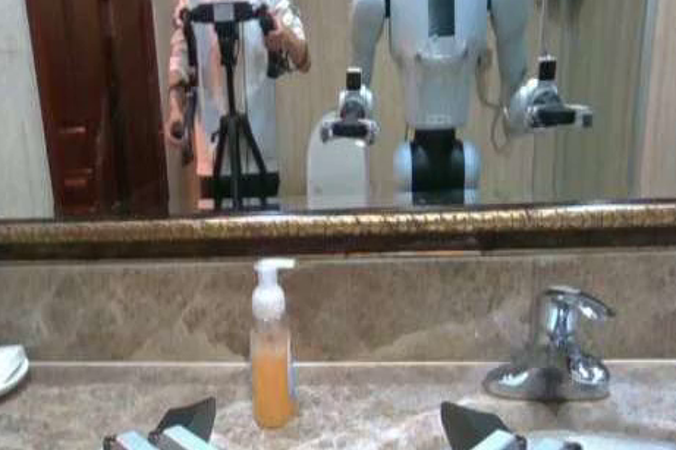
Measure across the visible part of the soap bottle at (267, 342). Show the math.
Actual span ≈ 5.1 cm
Opposite edges: (249, 343), (292, 342)
Apparent span = √((292 − 249)² + (343 − 342)²) = 43 px
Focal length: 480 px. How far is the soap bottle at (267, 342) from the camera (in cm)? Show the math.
Depth = focal length × actual span ÷ apparent span = 480 × 5.1 ÷ 43 = 56.9 cm
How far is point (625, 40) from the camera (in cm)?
227.2
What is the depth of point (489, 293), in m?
0.643
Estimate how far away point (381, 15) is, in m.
1.253
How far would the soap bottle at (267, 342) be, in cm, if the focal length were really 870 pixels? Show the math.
Depth = focal length × actual span ÷ apparent span = 870 × 5.1 ÷ 43 = 103.2 cm
